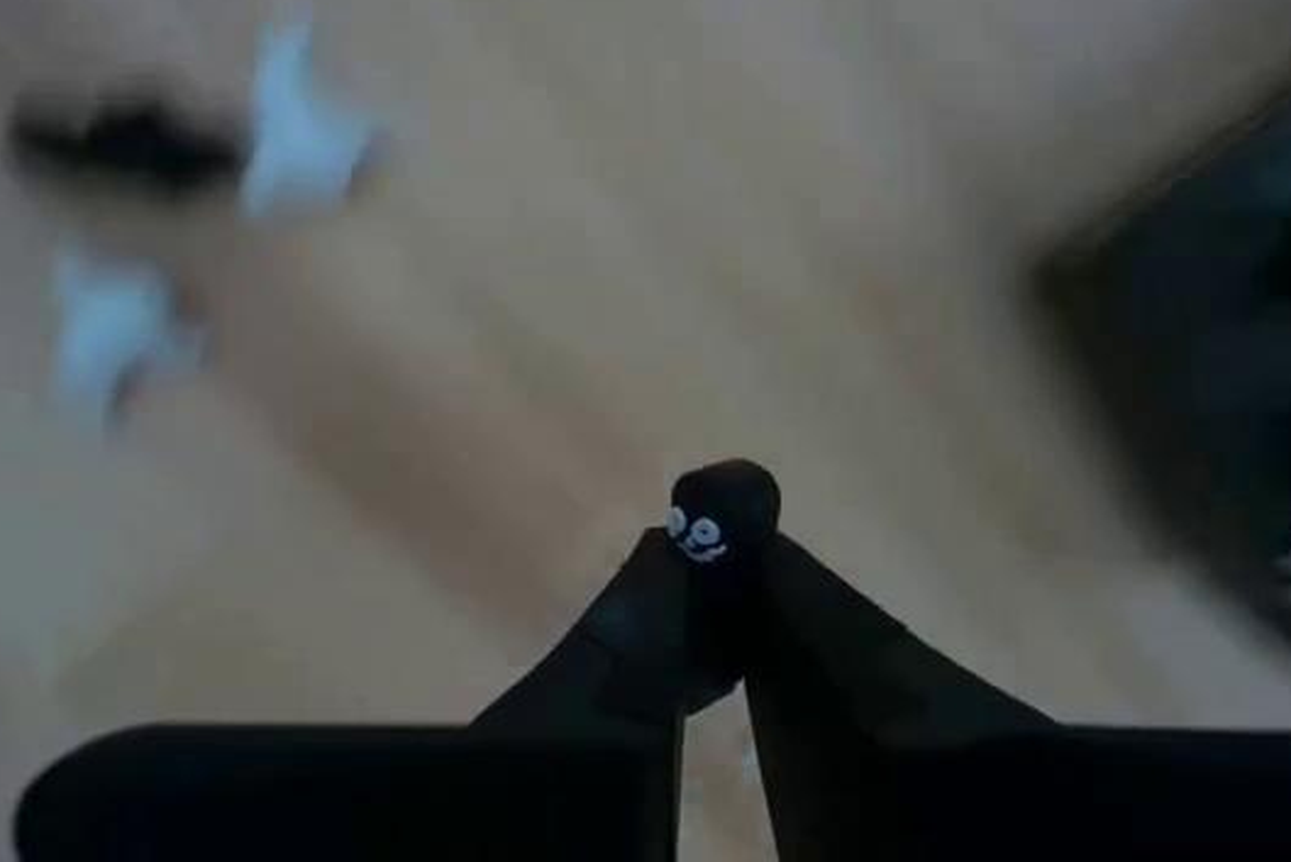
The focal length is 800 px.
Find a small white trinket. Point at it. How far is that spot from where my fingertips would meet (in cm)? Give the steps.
Where the fingertips would meet: pixel (710, 560), depth ≈ 10.9 cm
Small white trinket: pixel (123, 335), depth ≈ 15.0 cm
Ahead = object depth − fingertip depth = 15.0 − 10.9 = 4.1 cm
Right of the fingertips ≈ -10.8 cm
Down from the fingertips ≈ -3.6 cm
Total distance = √(ahead² + right² + down²) = √(4.1² + (-10.8)² + (-3.6)²) = 12.1 cm
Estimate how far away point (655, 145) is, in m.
0.156
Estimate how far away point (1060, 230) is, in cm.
16.7
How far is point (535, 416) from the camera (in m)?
0.161
